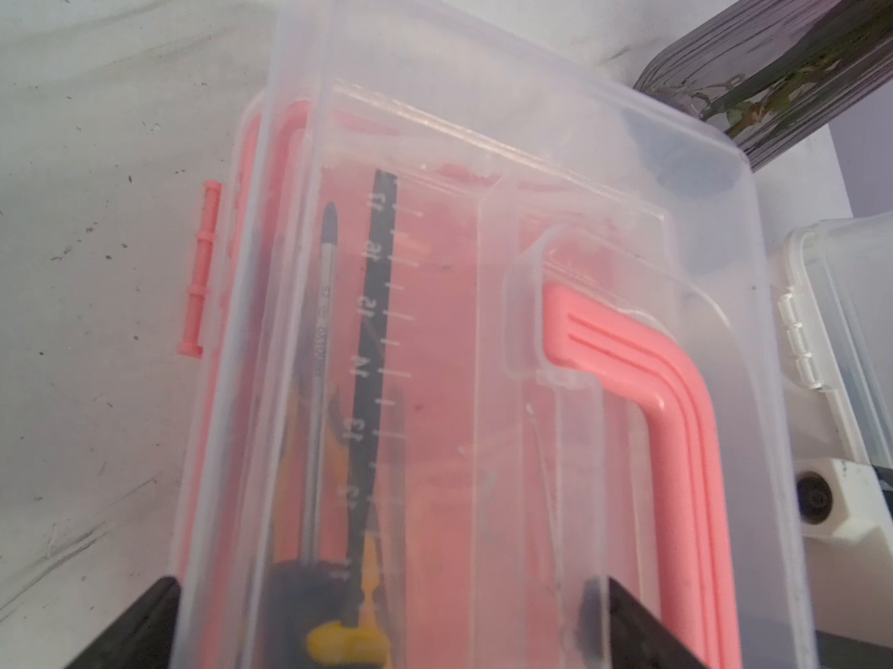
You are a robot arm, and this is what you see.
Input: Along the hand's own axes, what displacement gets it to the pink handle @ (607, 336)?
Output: 57 millimetres right, 37 millimetres up and 45 millimetres forward
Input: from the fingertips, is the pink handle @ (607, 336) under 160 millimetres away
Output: yes
